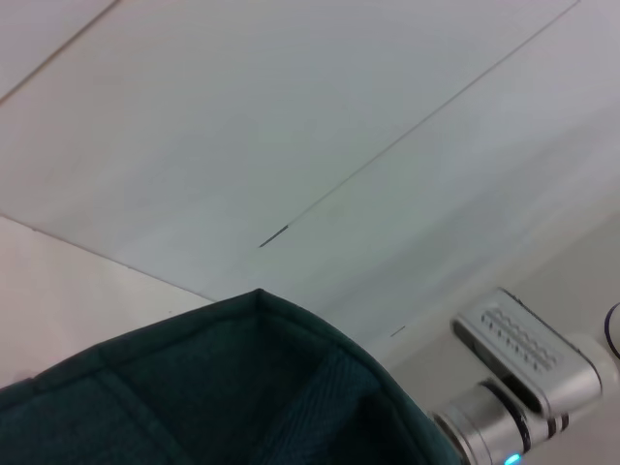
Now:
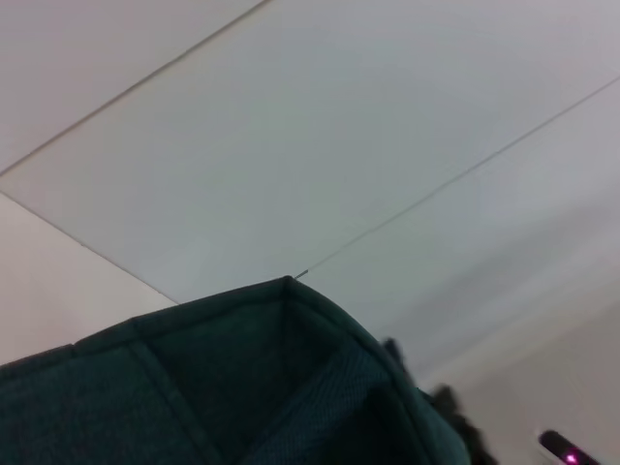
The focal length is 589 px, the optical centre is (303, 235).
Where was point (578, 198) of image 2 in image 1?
[564, 118]
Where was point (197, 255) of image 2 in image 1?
[164, 225]
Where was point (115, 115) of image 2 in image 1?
[42, 87]
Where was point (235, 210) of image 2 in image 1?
[198, 174]
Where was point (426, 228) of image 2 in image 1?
[407, 168]
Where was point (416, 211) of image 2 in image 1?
[394, 152]
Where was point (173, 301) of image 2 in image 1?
[148, 277]
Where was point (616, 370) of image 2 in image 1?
[612, 285]
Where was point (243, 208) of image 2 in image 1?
[207, 171]
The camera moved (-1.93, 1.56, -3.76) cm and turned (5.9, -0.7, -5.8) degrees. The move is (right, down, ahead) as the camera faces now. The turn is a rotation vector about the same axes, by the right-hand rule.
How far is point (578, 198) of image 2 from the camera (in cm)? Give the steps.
Match in image 1: (564, 118)
Lens distortion: small
With the camera's turn undone = (564, 118) rotated by (-5.9, 0.7, 5.8) degrees = (577, 206)
Shift in y = 206 − 198 = 8 px, too small to triangulate
Depth by eye ≈ 92.2 cm
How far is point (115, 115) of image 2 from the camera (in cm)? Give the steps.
Match in image 1: (42, 87)
Lens distortion: small
With the camera's turn undone = (42, 87) rotated by (-5.9, 0.7, 5.8) degrees = (69, 126)
Shift in x = 69 − 115 = -46 px
Pixels from centre = 69 − 303 = -234 px
Depth = (focal length × move right − pixels from centre × move ahead) ÷ shift = (589 × (-1.93) − (-234) × (-3.76)) ÷ (-46) = (-1136.77 − 879.84) ÷ (-46) = -2016.61 ÷ (-46) = 43.8 cm
